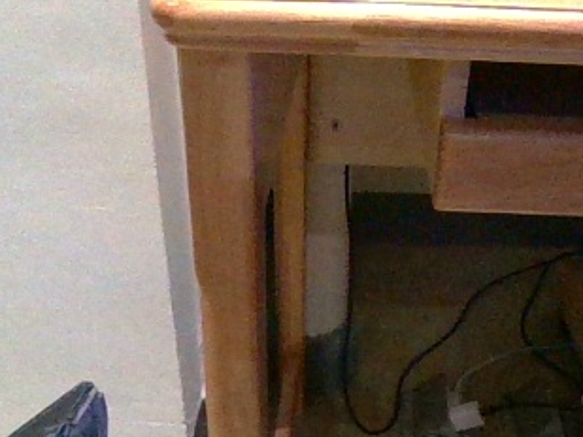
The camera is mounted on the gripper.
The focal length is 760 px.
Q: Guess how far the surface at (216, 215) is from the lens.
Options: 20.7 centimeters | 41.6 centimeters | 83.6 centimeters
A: 41.6 centimeters
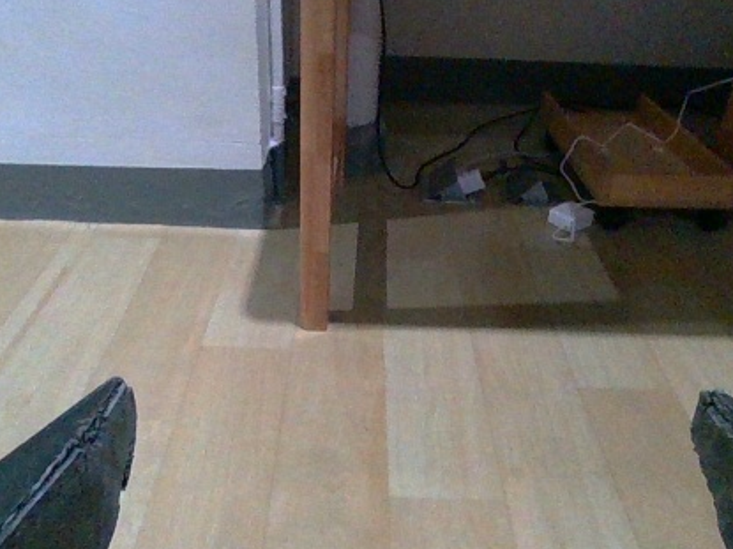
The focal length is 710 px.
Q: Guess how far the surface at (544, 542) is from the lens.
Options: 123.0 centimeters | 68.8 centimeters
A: 68.8 centimeters
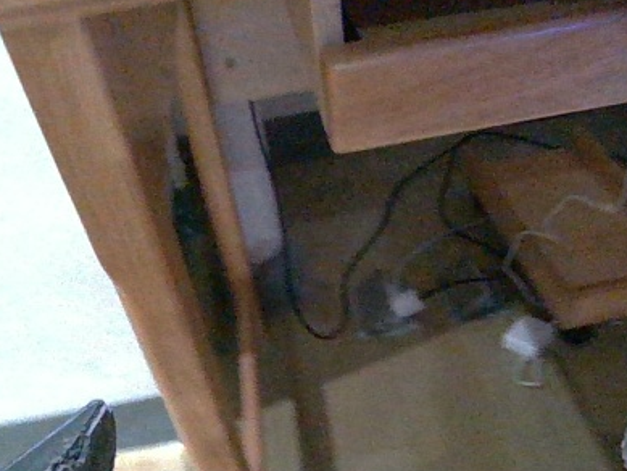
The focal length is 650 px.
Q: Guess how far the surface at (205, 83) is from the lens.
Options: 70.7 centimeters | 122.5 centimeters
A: 70.7 centimeters
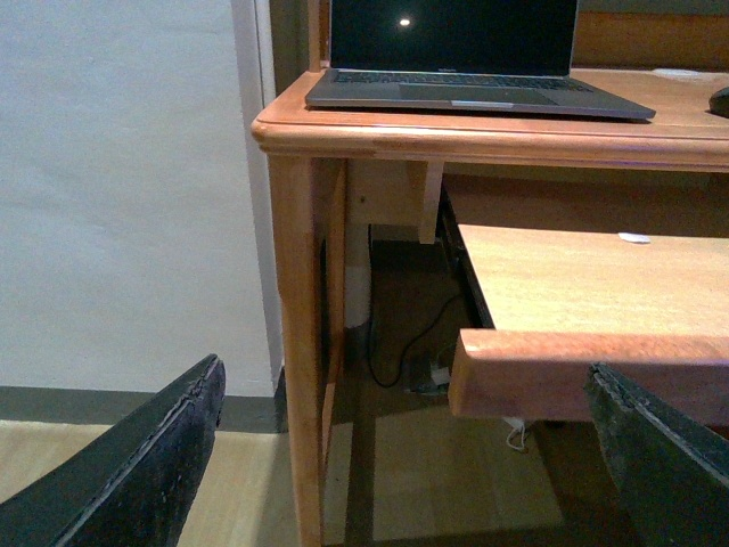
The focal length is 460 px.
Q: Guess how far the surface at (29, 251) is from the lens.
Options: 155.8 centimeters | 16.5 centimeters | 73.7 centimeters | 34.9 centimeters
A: 73.7 centimeters
